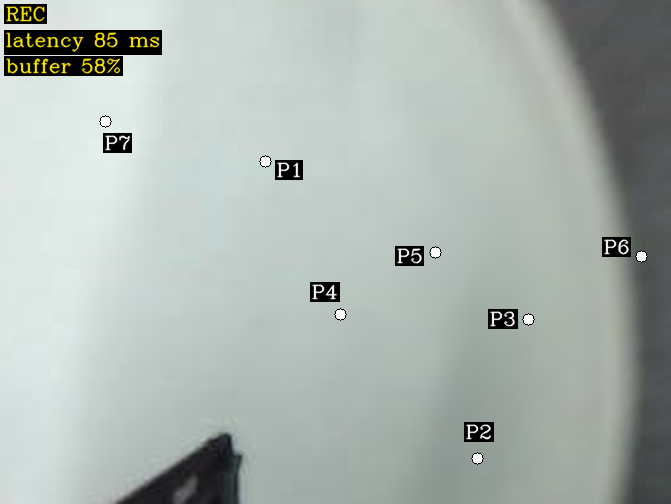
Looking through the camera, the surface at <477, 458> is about 0.177 metres away.
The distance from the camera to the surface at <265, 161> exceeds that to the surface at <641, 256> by 0.031 metres.
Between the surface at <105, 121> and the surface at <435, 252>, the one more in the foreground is the surface at <435, 252>.
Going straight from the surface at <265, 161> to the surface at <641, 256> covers 0.071 metres.
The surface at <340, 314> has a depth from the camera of 0.189 metres.
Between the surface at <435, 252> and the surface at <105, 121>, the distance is 0.071 metres.
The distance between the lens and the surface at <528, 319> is 0.172 metres.
